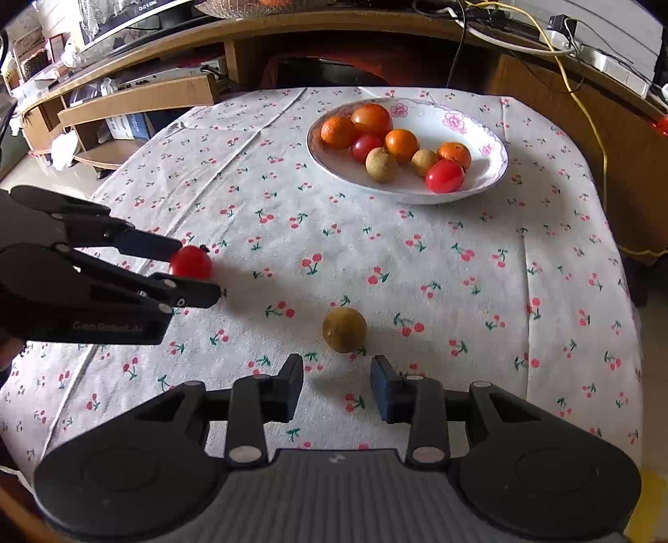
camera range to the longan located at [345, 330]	15.6 centimeters.
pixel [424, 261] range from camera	20.9 centimeters.
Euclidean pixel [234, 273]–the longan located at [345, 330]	10.1 centimeters.
